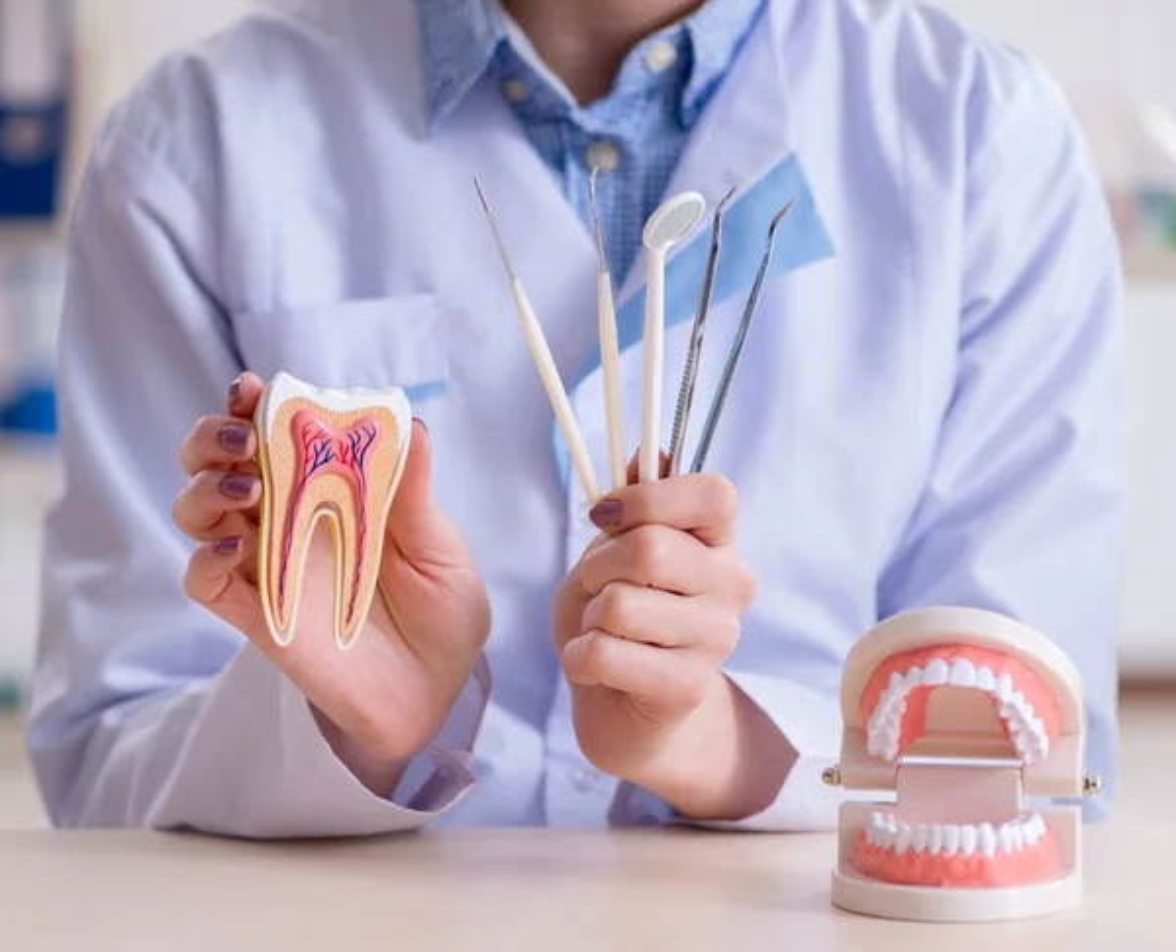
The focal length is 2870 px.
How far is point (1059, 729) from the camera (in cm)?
86.9
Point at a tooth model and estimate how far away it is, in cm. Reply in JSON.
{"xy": [959, 770], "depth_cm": 87.8}
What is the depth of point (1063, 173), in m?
1.182
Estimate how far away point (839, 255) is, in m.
1.157
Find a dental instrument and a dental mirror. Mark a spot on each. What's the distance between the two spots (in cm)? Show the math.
Dental instrument: at (545, 367), depth ≈ 89.7 cm
Dental mirror: at (655, 308), depth ≈ 87.7 cm
Difference in the image plane ≈ 3.8 cm
Depth difference = 89.7 − 87.7 = 2.0 cm
Total distance = √(difference in the image plane² + depth difference²) = √(3.8² + 2.0²) = 4.3 cm
